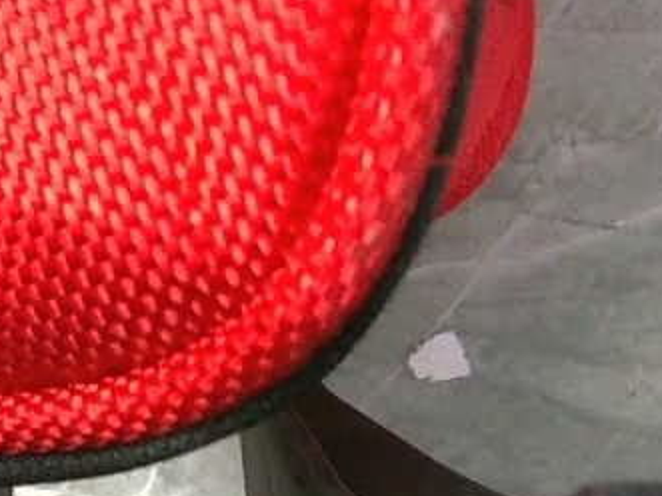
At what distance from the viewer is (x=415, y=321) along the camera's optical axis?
0.155 metres

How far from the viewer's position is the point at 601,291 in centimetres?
14.7

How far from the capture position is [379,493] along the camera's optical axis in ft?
0.261

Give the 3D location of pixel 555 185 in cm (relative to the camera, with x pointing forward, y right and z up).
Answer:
(14.6, 3.4, 1.0)

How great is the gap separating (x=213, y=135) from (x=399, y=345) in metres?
0.099

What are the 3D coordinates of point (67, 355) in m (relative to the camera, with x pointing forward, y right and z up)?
(0.067, -0.021, -0.009)

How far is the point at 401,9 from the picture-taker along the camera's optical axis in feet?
0.205

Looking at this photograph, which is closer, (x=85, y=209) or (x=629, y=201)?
(x=85, y=209)

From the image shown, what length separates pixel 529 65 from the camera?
5.60 inches

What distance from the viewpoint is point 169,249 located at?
6.4 cm

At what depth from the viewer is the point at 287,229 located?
6.5 centimetres

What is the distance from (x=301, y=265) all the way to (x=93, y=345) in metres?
0.018

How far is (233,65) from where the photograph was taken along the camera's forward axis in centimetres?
6.2

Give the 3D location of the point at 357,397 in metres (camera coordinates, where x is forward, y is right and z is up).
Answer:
(0.161, 0.004, -0.027)

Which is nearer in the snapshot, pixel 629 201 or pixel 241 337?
pixel 241 337

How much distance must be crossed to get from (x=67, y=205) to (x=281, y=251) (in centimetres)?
1.6

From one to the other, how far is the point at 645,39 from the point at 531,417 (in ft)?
0.203

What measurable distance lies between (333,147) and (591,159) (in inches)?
3.52

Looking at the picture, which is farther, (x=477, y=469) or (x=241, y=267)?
(x=477, y=469)

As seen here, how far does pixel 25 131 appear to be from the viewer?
0.204 ft
